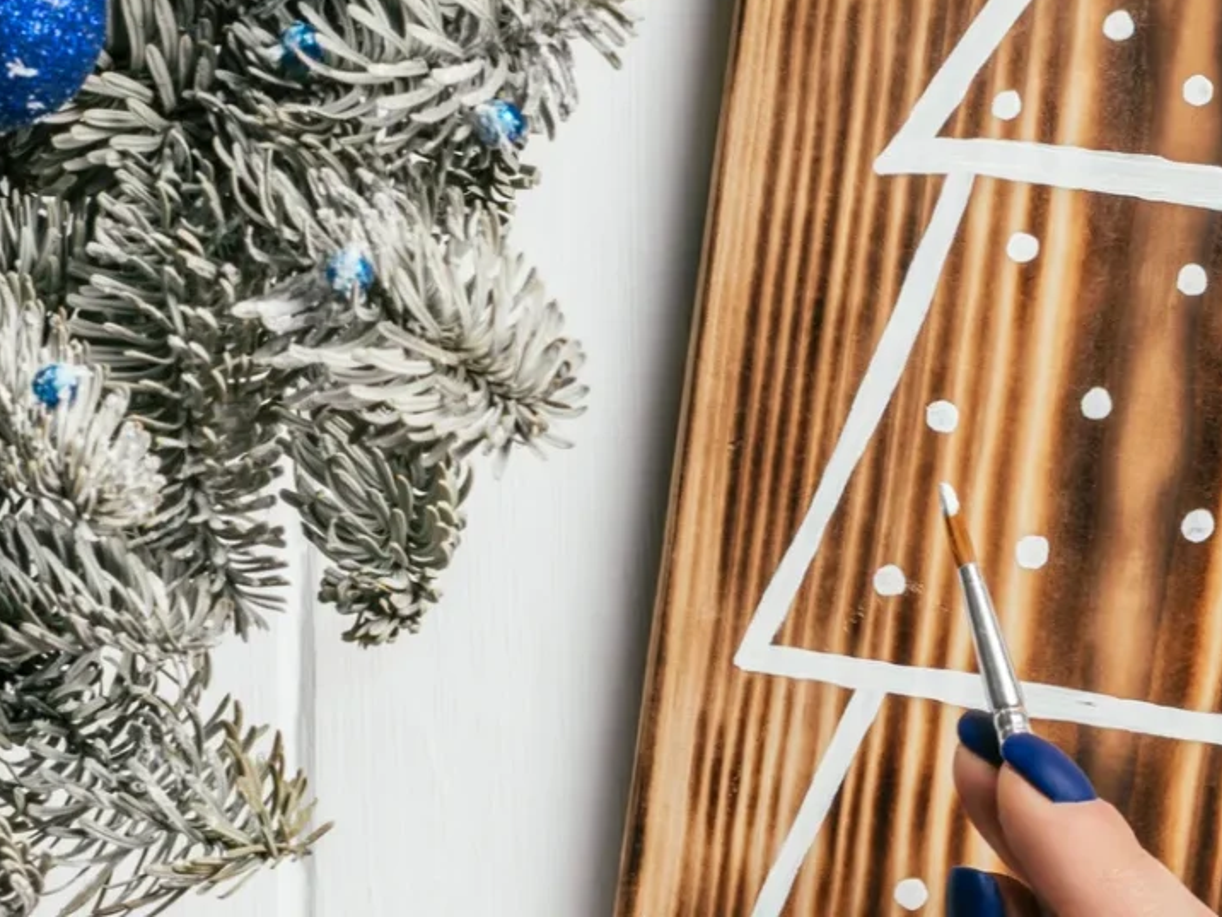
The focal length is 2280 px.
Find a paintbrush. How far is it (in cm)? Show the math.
Location: (985, 624)
Endpoints: (944, 482), (1016, 735)
Apparent span = √((1016 - 944)² + (735 - 482)²) = 263 px
Actual span ≈ 4.2 cm
Distance from the camera = focal length · actual span / apparent span = 2280 · 4.2 / 263 = 36.4 cm
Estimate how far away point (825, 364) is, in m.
0.401
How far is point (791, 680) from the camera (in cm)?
40.2
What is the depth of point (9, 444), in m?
0.256
